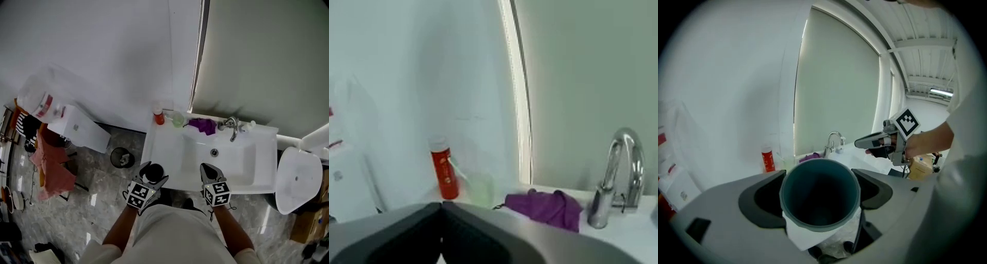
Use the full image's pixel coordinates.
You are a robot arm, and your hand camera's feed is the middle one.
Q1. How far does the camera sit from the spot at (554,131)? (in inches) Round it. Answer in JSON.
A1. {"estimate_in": 24}

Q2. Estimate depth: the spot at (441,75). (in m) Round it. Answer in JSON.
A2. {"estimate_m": 0.52}

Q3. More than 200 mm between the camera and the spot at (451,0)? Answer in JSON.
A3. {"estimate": true}

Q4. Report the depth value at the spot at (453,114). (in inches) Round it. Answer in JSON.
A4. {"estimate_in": 22}

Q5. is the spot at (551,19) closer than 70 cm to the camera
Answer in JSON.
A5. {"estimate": true}

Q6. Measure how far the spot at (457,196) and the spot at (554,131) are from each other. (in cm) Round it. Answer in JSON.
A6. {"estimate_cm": 37}

